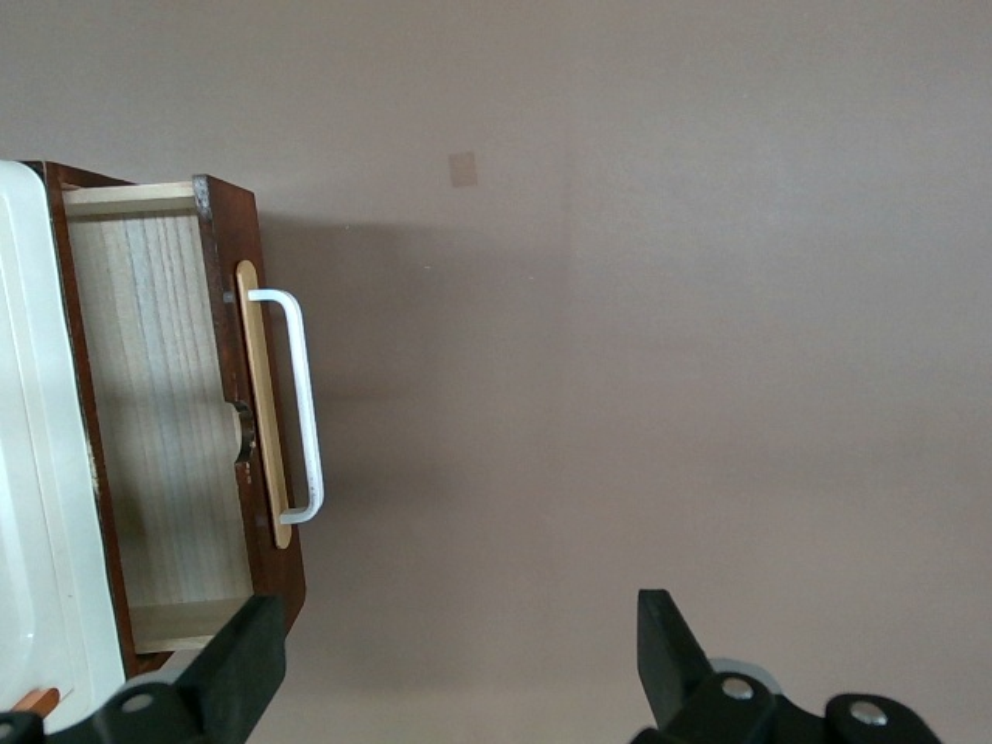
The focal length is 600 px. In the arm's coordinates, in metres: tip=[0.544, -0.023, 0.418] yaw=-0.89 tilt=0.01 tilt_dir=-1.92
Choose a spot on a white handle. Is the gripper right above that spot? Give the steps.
White handle: at (298, 515)
Spot straight below the gripper: (482, 358)
Gap right in the image ≈ -0.132 m
Gap up in the image ≈ -0.091 m
Image right, in the arm's axes = (cos(yaw), sin(yaw)) = (cos(-0.89), sin(-0.89)) = (0.629, -0.777)
Image up, in the arm's axes = (-sin(yaw), cos(yaw)) = (0.777, 0.629)
Move = gap right × image right + gap up × image up = -0.132 × (0.629, -0.777) + (-0.091) × (0.777, 0.629) = (-0.154, 0.045) m
New position = tip + move = (0.544, -0.023) + (-0.154, 0.045) = (0.390, 0.022) m
Distance to move = √((-0.154)² + 0.045²) = 0.160 m
Lined up (within 0.02 m)? 0.160 ≥ 0.02, so no
